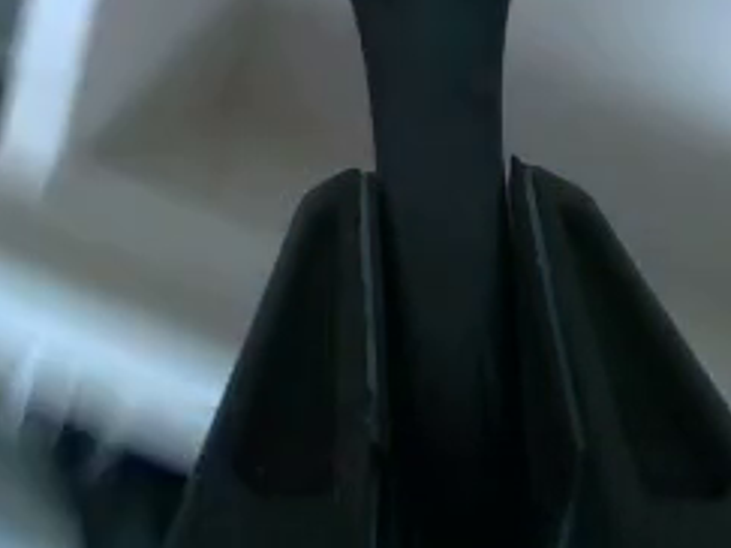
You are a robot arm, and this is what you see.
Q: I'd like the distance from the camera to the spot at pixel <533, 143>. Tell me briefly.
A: It's about 421 mm away.
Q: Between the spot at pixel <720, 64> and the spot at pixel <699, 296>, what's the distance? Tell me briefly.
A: Around 101 mm, point to point.
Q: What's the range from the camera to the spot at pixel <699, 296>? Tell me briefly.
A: Estimated at 427 mm.
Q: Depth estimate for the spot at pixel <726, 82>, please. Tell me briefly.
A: Maybe 393 mm.
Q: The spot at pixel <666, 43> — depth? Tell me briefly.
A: About 393 mm.
